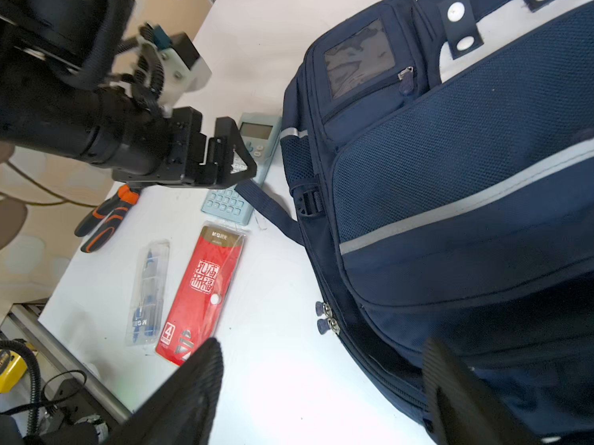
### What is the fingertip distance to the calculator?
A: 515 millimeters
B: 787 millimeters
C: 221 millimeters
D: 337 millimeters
D

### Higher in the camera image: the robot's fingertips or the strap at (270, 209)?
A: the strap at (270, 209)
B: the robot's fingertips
A

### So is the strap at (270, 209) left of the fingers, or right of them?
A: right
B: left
B

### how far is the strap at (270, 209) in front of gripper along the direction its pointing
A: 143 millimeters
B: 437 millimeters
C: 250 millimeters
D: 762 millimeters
C

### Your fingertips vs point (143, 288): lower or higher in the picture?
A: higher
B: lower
B

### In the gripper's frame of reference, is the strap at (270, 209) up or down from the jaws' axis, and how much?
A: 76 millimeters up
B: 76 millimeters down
B

